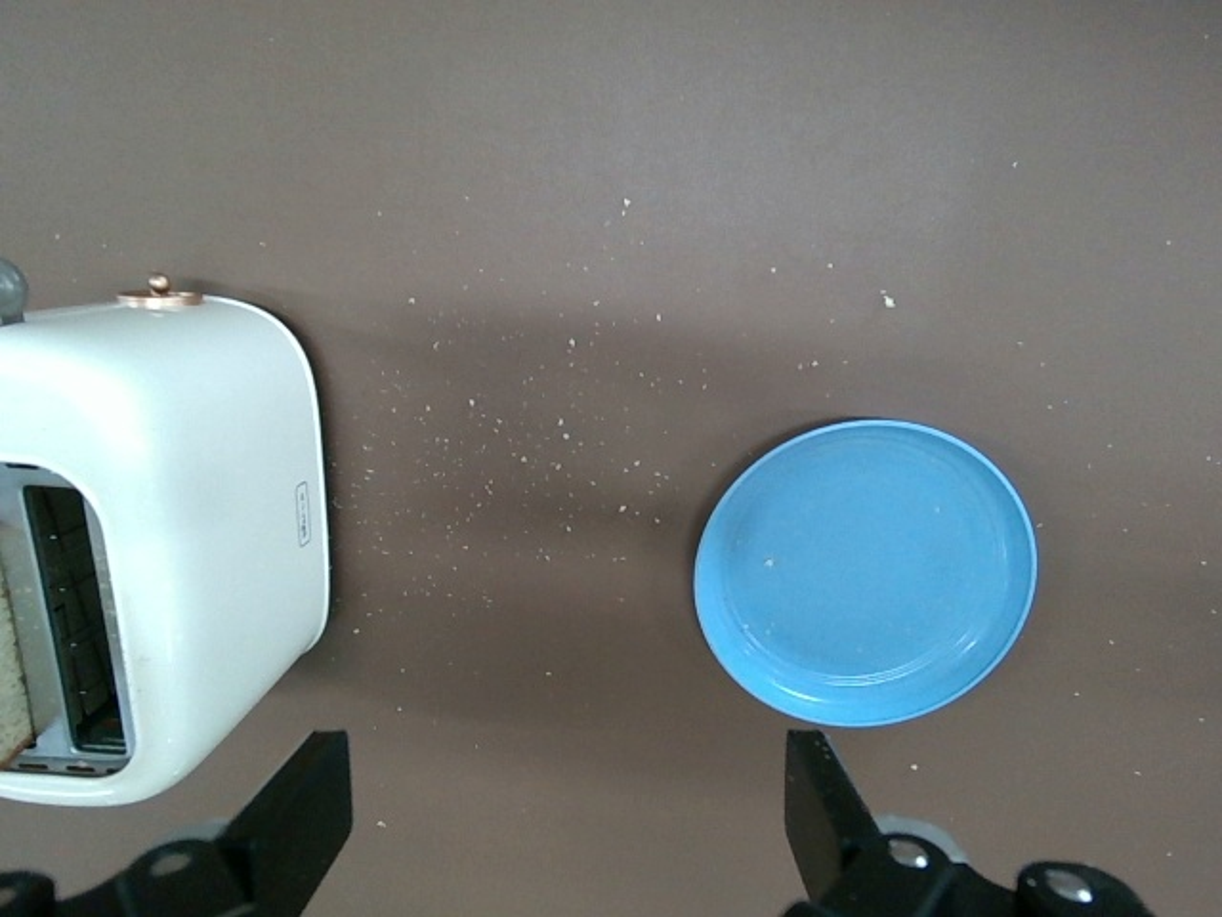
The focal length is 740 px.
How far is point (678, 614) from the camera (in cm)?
47.3
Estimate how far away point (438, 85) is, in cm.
38.9
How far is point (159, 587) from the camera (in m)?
0.307
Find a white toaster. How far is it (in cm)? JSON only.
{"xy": [184, 518], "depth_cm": 31.3}
